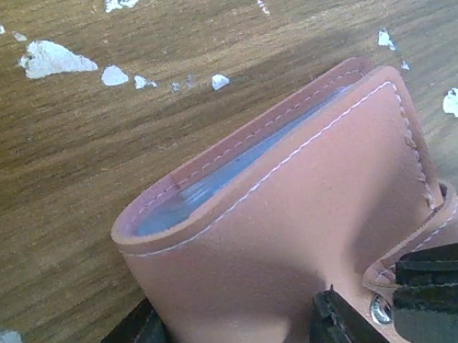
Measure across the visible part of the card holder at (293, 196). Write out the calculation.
Physical span ≈ 7.2 cm
Edges: (176, 342), (435, 173)
Span in pixels = √((435 - 176)² + (342 - 173)²) = 309 px
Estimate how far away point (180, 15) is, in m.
0.094
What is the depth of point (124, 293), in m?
0.094
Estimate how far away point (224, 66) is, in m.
0.099
